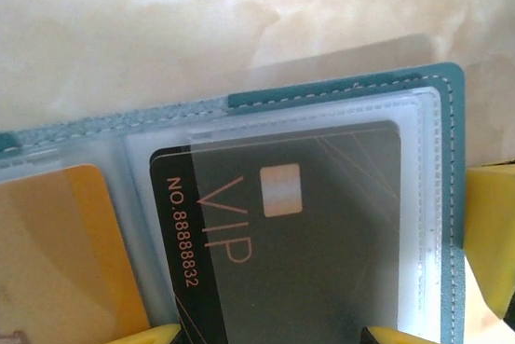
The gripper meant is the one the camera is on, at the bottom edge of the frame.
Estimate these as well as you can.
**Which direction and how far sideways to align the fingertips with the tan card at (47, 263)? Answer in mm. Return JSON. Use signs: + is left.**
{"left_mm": 47}

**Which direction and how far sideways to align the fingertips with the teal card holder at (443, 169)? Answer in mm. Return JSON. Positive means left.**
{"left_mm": -43}

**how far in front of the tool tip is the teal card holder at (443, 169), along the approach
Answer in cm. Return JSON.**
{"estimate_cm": 2.1}

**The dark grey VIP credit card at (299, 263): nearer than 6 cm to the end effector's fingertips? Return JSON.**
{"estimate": true}

